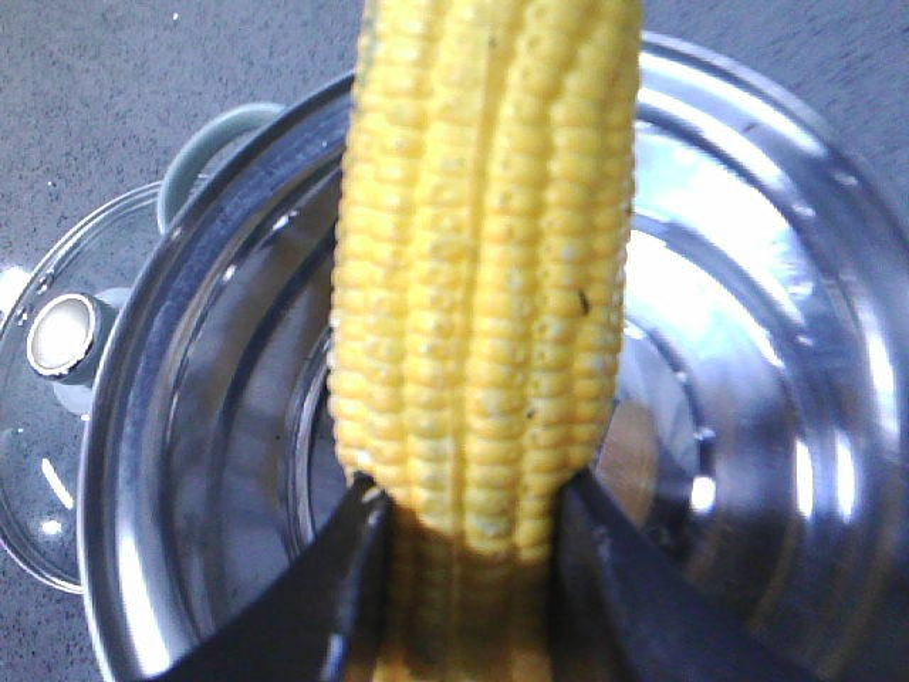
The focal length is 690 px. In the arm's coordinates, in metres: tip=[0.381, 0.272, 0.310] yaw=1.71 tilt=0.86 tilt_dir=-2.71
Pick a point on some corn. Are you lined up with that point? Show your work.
Corn: pixel (487, 199)
Going straight down, the gripper lands at: (464, 514)
Gap right in the picture ≈ 0.019 m
Gap up in the picture ≈ 0.032 m
Picture right, in the arm's axes = (cos(yaw), sin(yaw)) = (cos(1.71), sin(1.71)) = (-0.139, 0.990)
Picture up, in the arm's axes = (-sin(yaw), cos(yaw)) = (-0.990, -0.139)
Move = gap right * picture right + gap up * picture up = 0.019 * (-0.139, 0.990) + 0.032 * (-0.990, -0.139) = (-0.034, 0.014) m
Goal = tip + move = (0.381, 0.272) + (-0.034, 0.014) = (0.347, 0.286) m
Distance to move = sqrt((-0.034)^2 + 0.014^2) = 0.037 m
Lined up (within 0.02 m)? 0.037 >= 0.02, so no
